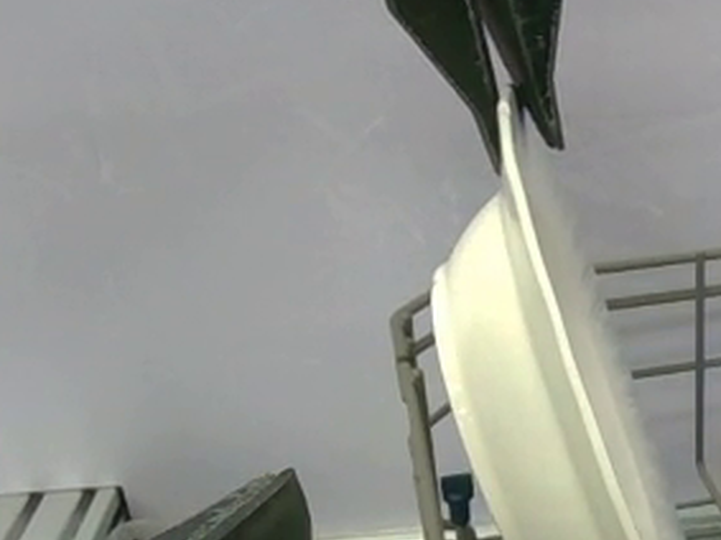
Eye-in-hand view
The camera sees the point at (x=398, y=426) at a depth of 25.7 in.
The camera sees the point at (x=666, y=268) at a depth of 21.3 in.
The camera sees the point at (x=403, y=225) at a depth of 23.7 in.
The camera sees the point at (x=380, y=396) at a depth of 25.4 in.
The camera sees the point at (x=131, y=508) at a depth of 27.1 in.
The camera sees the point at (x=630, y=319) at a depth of 22.0 in.
